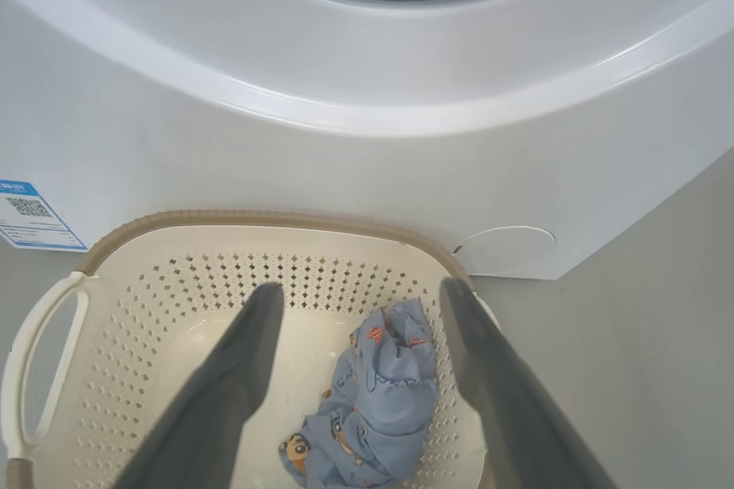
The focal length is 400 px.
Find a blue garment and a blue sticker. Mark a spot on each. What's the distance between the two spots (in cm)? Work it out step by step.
Blue garment: pixel (377, 399), depth ≈ 29.3 cm
Blue sticker: pixel (14, 211), depth ≈ 31.9 cm
Gap in the image plane ≈ 32.8 cm
Depth gap = 31.9 − 29.3 = 2.6 cm
Distance = √(gap in the image plane² + depth gap²) = √(32.8² + 2.6²) = 32.9 cm
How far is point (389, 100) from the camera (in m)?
0.254
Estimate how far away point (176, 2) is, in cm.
19.7
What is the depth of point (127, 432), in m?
0.308
